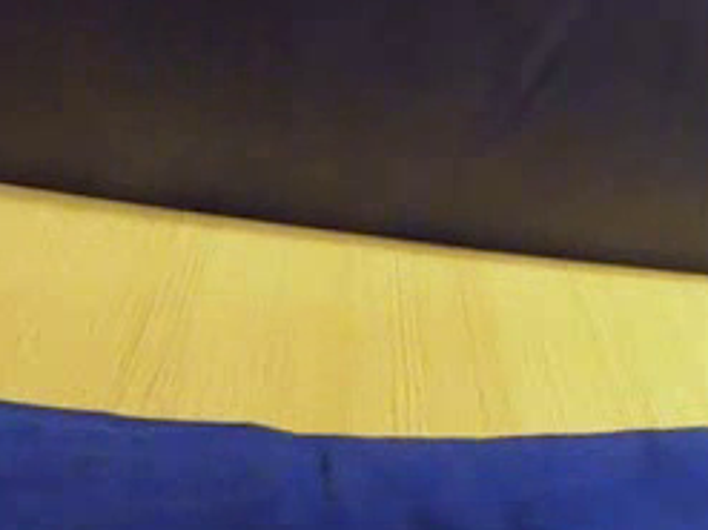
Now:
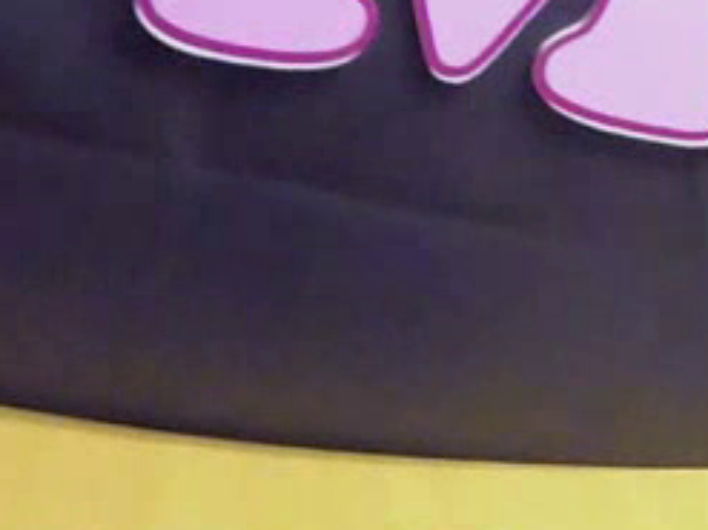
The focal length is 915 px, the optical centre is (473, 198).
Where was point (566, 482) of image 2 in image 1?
out of view
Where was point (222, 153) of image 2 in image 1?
out of view
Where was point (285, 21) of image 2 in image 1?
out of view
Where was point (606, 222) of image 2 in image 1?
out of view
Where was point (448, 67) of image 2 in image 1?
out of view
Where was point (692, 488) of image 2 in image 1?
out of view
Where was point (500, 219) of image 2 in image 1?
out of view
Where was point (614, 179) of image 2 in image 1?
out of view
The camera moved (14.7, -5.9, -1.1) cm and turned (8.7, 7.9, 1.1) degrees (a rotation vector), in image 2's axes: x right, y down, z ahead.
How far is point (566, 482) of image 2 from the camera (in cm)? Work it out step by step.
Match in image 1: out of view, so can't triangulate
Estimated depth ≈ 66.9 cm
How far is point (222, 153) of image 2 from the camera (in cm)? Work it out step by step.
Match in image 1: out of view, so can't triangulate
Estimated depth ≈ 45.7 cm
